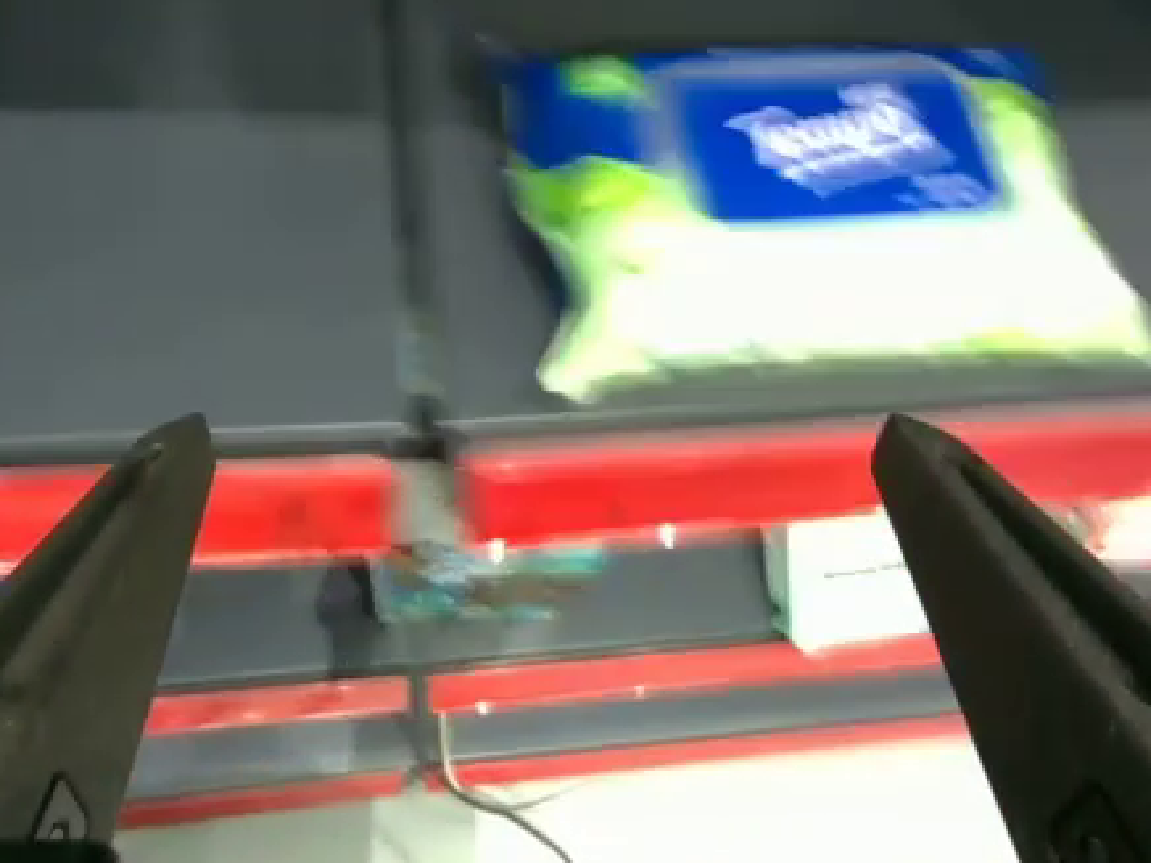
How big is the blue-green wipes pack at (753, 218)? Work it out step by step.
Real span ≈ 17.4 cm
Edge pixels: (537, 232), (1069, 198)
Apparent span = sqrt((1069 - 537)^2 + (232 - 198)^2) = 533 px
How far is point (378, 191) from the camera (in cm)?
30.6
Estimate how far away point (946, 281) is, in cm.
26.3
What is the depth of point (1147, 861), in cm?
7.0
